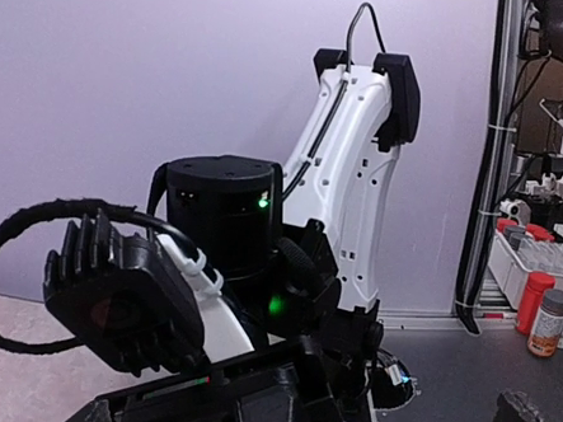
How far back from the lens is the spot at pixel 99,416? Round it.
About 9 centimeters
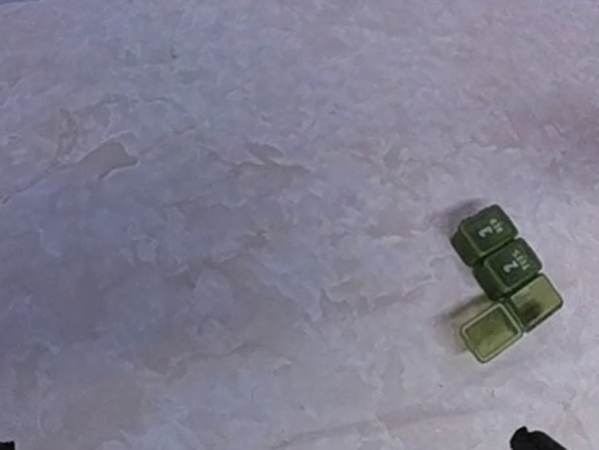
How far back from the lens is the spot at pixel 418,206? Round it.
About 41 centimeters
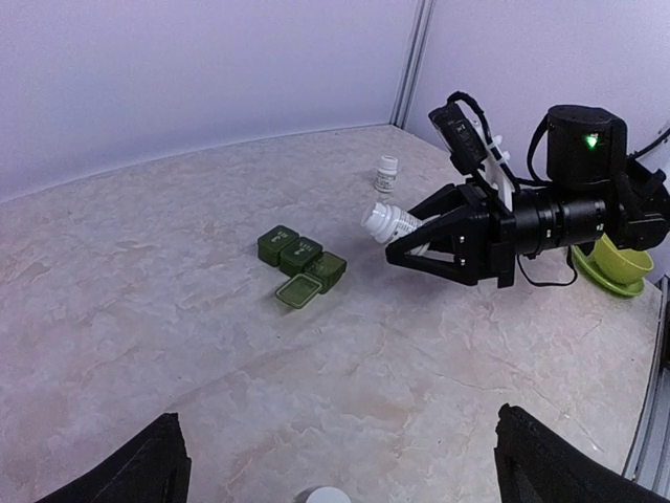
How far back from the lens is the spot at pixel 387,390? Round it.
About 28 centimeters
